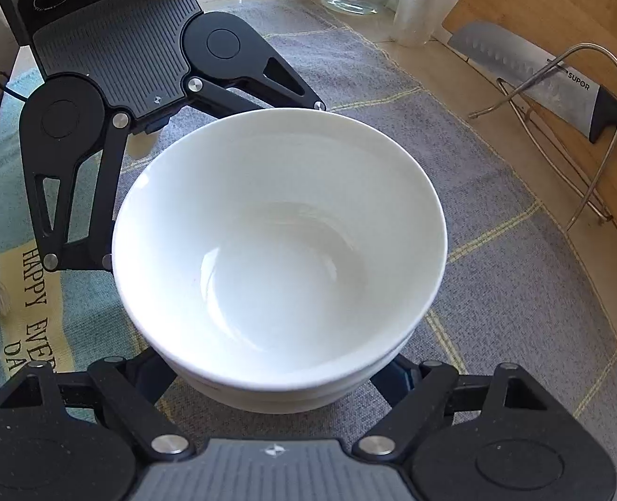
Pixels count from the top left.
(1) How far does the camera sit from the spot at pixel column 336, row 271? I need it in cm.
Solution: Around 13.7cm.
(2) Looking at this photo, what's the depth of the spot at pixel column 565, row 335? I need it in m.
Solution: It's about 0.200m away.
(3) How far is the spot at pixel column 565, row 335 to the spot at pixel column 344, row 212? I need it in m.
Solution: Roughly 0.200m.
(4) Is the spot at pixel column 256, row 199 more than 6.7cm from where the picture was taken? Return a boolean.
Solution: true
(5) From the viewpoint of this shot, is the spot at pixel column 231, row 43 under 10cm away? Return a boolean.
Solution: false
